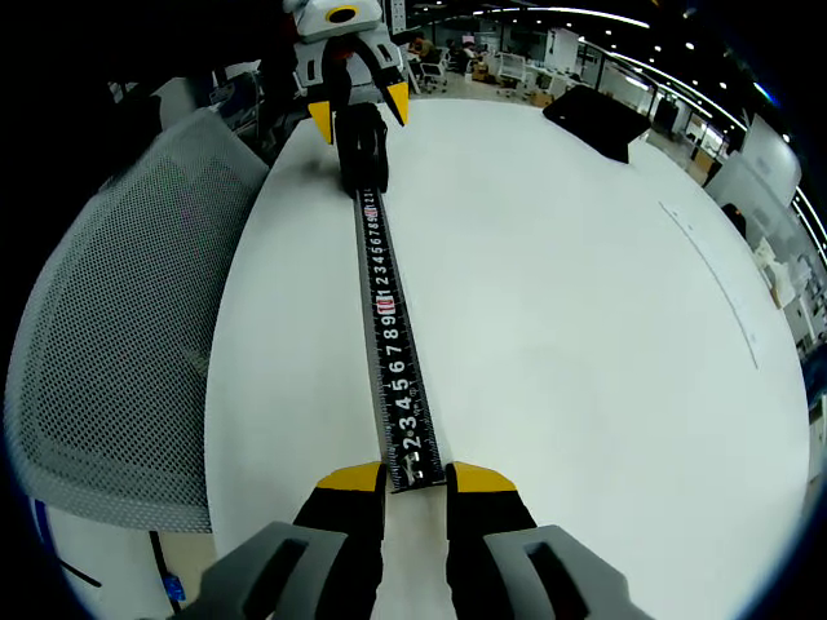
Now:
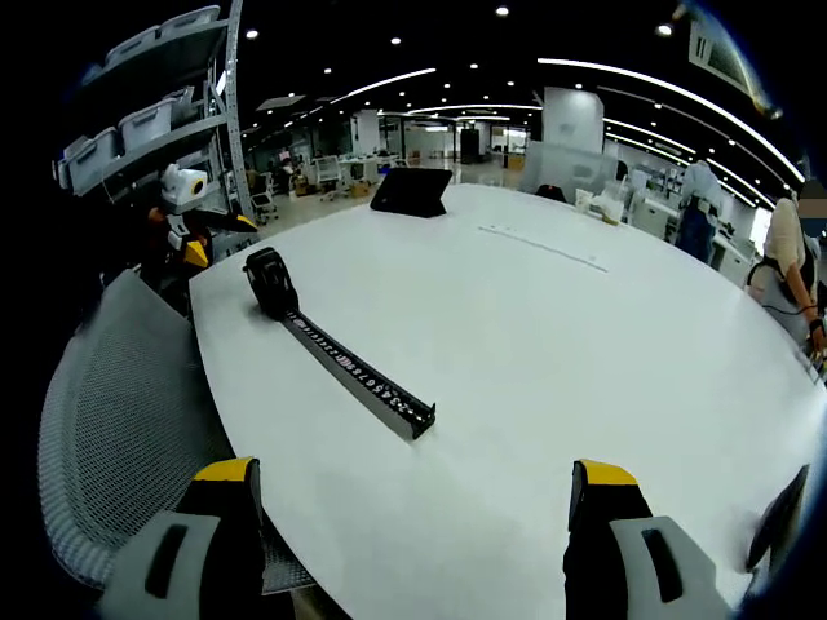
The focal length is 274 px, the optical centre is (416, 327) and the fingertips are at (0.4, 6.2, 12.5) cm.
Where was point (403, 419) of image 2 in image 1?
[395, 445]
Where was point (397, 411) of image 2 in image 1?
[394, 425]
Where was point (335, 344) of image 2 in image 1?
[392, 268]
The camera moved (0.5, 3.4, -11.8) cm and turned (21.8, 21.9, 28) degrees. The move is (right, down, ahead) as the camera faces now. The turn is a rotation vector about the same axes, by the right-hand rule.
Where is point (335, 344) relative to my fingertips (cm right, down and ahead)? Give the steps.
In image 1: (392, 268)
Lens distortion: small
Corrected for the turn = (392, 268) rotated by (-21.8, -21.9, -28) degrees = (278, 419)
Shift in y = 419 − 344 = 75 px
Pixels from centre = 419 − 327 = 92 px
Depth = (focal length × move down − pixels from centre × move ahead) / shift = (274 × 3.4 − 92 × (-11.8)) / 75 = (931.6 − (-1085.6)) / 75 = 2017.2 / 75 = 26.9 cm
Right of the camera ≈ -8.2 cm
Down from the camera ≈ 1.7 cm
From the fingertips = (right, down, depth) − fingertips = (-8.2, 1.7, 26.9) − (0.4, 6.2, 12.5) = (-8.6, -4.5, 14.4) cm
Between the fingers? no
